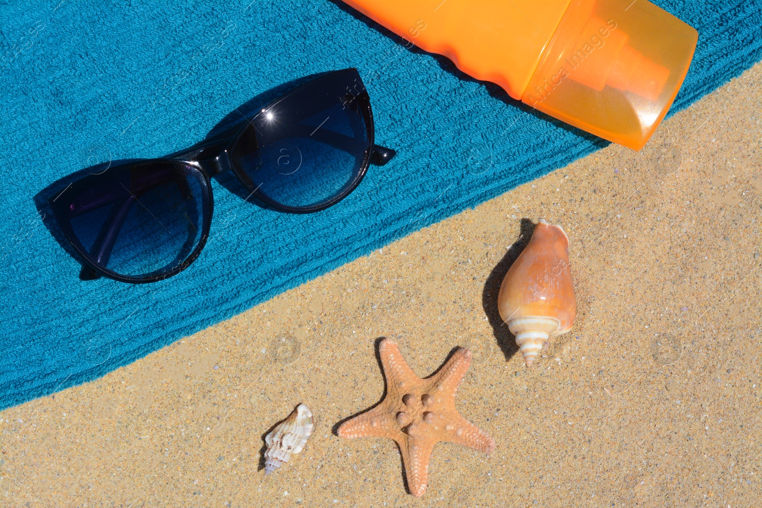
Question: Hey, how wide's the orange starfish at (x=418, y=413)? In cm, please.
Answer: about 6.7 cm

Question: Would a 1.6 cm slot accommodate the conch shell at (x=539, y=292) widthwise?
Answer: nope

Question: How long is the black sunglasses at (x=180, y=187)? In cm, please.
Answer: about 13.1 cm

